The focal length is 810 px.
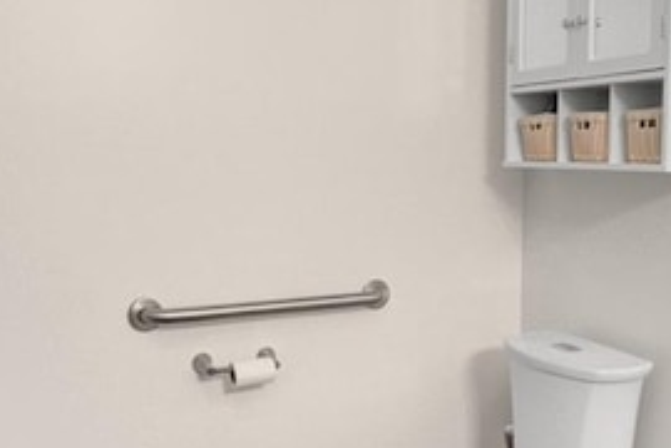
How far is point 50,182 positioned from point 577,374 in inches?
46.8

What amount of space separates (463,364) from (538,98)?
742 mm

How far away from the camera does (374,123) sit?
2.03 metres

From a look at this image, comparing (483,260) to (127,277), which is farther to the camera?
(483,260)

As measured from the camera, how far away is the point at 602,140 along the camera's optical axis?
1672 millimetres

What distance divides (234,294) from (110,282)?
10.9 inches

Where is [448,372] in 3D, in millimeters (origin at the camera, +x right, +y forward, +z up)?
(312, 2177, -403)

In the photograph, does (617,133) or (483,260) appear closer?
(617,133)

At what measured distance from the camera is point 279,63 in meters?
1.93

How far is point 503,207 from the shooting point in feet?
7.19

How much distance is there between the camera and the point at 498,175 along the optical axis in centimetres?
218

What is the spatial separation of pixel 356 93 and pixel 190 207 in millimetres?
489

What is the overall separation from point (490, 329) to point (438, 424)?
0.30 m

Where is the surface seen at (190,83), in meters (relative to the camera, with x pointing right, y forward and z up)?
(-0.32, 1.86, 0.31)

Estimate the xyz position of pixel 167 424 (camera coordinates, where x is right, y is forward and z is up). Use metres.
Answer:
(-0.38, 1.92, -0.46)

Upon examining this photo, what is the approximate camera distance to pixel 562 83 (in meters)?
1.78

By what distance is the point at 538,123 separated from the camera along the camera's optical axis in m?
1.89

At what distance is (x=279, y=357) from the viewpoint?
1.99 m

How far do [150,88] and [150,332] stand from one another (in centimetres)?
54

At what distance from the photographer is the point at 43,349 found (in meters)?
1.81
